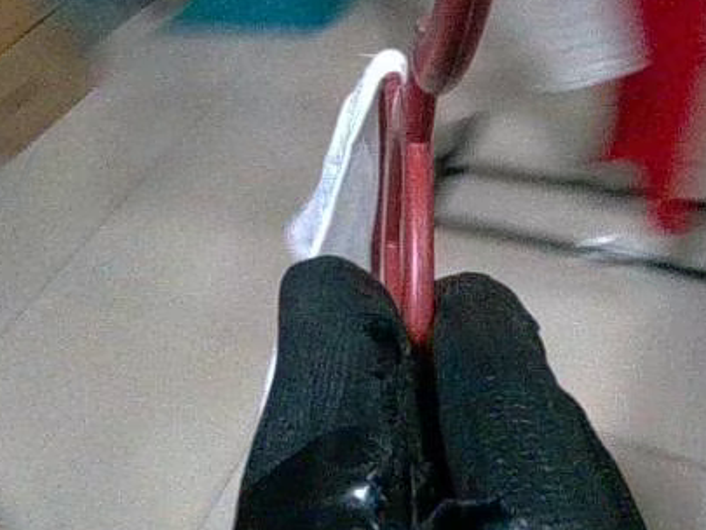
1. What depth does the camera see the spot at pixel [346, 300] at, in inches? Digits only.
3
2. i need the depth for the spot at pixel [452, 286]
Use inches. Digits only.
3
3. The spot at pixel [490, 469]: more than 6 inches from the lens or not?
No.
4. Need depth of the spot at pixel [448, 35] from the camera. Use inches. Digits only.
3
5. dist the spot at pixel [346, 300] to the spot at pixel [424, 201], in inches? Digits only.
1
